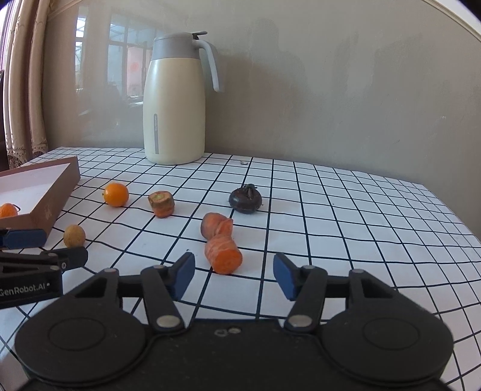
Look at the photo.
If the image were flipped left-to-right, on which side of the cream thermos jug near 174,93 would the black grid near 336,220 be, right or left?
1: right 2: left
2
Facing the camera, which way do I nudge the cream thermos jug near 174,93 so it gets nearer the black grid near 336,220, my right or left?
1: right 2: left
2
